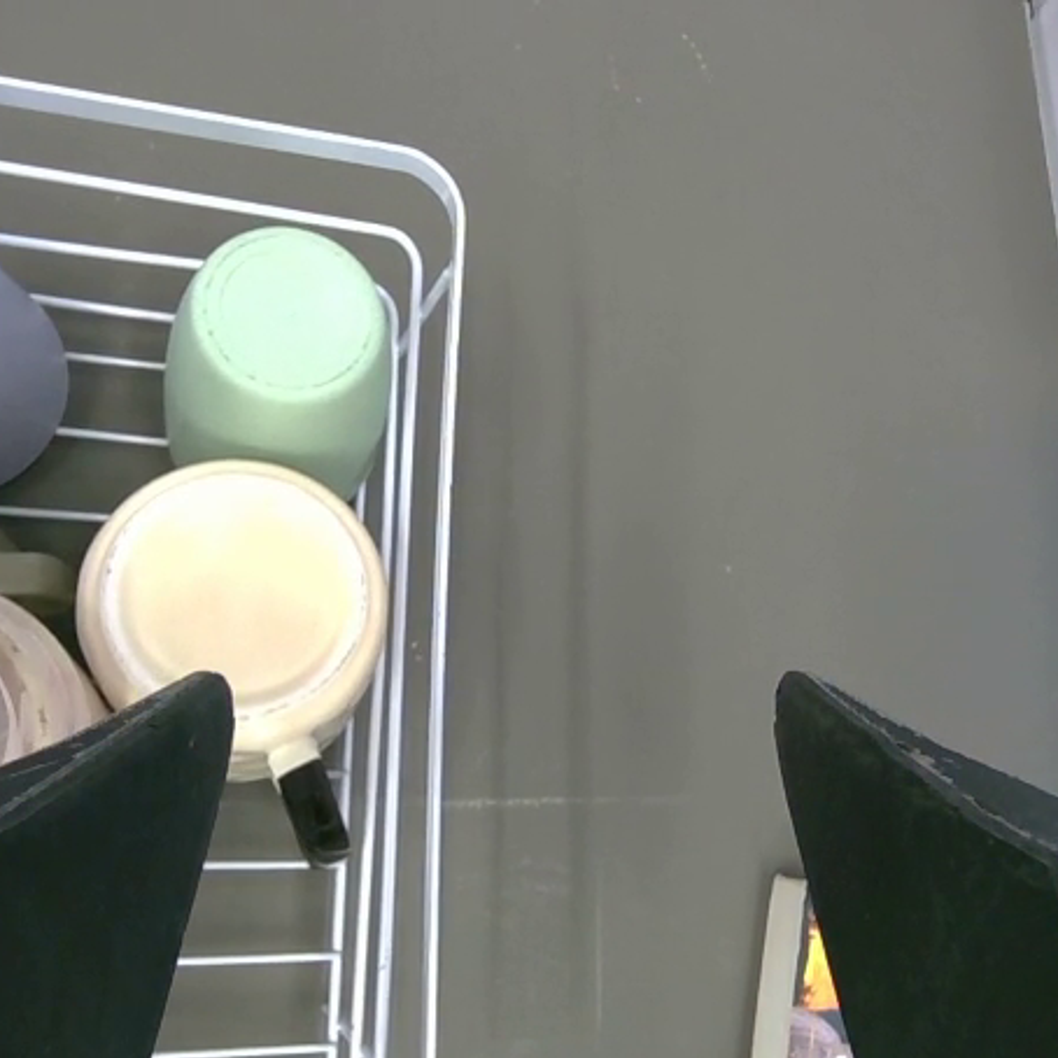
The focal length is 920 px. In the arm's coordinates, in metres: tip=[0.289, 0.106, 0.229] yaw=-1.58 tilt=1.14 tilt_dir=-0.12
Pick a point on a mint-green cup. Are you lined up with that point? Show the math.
Mint-green cup: pixel (278, 350)
Spot straight below the gripper: (386, 756)
Offset right in the picture ≈ -0.044 m
Offset up in the picture ≈ 0.101 m
Picture right, in the arm's axes = (cos(yaw), sin(yaw)) = (cos(-1.58), sin(-1.58)) = (-0.009, -1.000)
Picture up, in the arm's axes = (-sin(yaw), cos(yaw)) = (1.000, -0.009)
Move = offset right × picture right + offset up × picture up = -0.044 × (-0.009, -1.000) + 0.101 × (1.000, -0.009) = (0.101, 0.043) m
Target = tip + move = (0.289, 0.106) + (0.101, 0.043) = (0.390, 0.149) m
Distance to move = √(0.101² + 0.043²) = 0.110 m
Lined up (within 0.02 m)? 0.110 ≥ 0.02, so no
